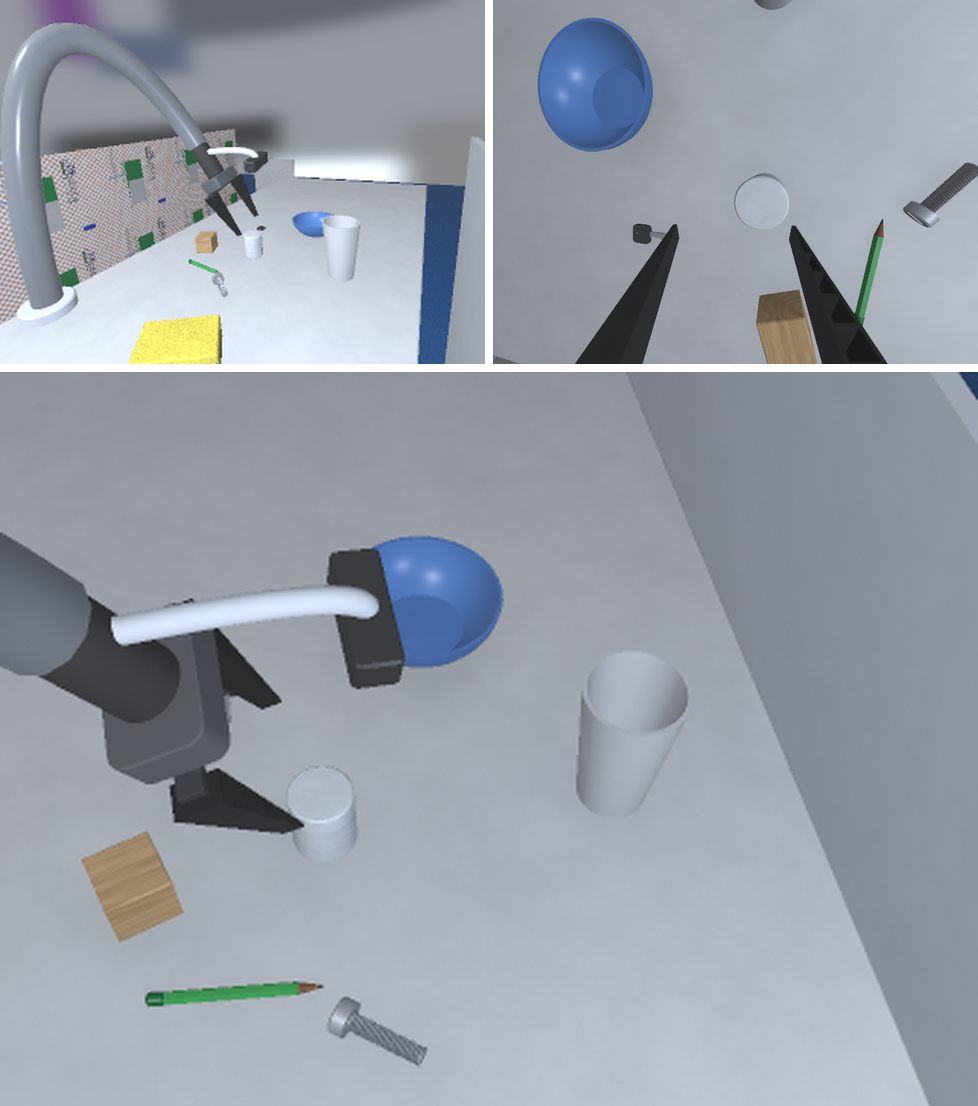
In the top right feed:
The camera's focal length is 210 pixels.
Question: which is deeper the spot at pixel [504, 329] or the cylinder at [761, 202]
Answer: spot at pixel [504, 329]

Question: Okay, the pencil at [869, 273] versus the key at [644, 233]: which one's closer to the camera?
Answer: pencil

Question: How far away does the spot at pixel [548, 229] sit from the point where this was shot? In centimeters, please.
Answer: 26.8

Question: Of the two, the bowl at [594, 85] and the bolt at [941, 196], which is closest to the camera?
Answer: bolt

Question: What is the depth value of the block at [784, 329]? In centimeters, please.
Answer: 17.6

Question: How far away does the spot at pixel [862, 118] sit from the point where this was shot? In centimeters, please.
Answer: 18.9

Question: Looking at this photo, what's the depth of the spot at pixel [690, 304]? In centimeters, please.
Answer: 23.7

